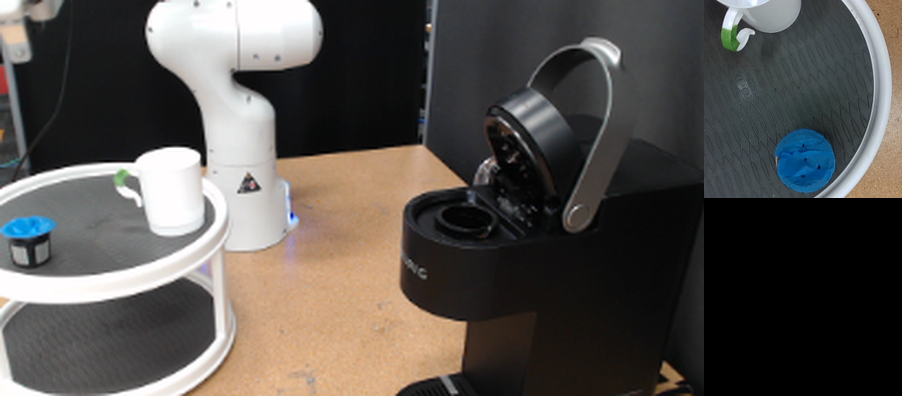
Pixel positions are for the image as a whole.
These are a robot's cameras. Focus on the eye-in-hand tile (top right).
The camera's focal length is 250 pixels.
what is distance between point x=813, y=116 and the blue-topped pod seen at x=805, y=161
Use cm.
Close to 5.3 cm.
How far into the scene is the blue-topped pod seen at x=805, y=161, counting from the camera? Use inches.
Around 8.7 in.
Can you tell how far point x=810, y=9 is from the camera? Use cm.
Somewhere near 26.6 cm.
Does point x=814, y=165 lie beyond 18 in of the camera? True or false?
false
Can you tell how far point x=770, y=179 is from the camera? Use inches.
Approximately 10.2 in.
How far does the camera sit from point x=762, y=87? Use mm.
266 mm or so.
